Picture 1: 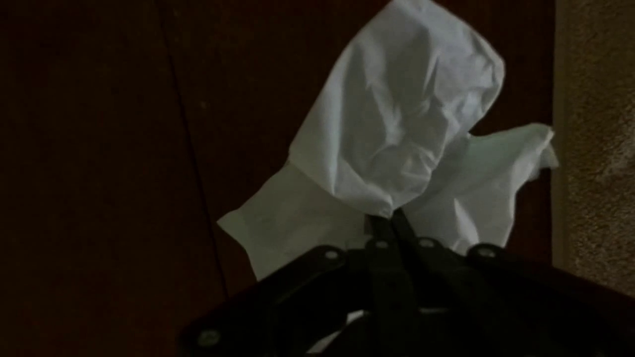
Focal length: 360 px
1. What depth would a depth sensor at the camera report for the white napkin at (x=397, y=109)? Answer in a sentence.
The camera is 6 inches from the white napkin at (x=397, y=109).
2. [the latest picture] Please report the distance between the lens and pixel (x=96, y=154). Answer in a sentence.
It's roughly 8 inches from the lens.
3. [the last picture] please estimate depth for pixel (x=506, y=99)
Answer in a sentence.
I'd say 8 inches.
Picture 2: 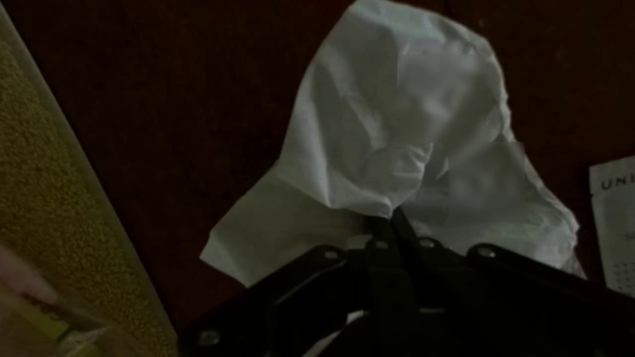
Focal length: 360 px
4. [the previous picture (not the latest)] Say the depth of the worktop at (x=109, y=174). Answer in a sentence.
Its depth is about 8 inches.
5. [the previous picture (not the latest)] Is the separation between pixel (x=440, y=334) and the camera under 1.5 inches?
No
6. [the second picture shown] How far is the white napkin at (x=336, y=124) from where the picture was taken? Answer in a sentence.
I'd estimate 6 inches.
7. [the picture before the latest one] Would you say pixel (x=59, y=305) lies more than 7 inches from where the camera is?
Yes
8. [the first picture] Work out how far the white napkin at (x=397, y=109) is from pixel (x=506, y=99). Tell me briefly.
4 inches or so.
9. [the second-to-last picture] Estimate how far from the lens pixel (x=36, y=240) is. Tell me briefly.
About 9 inches from the camera.
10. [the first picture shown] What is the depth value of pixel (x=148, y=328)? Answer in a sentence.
Its depth is about 9 inches.
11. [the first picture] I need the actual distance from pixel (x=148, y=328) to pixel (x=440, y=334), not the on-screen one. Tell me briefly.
Looks like 8 inches.
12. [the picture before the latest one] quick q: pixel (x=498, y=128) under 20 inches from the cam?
Yes
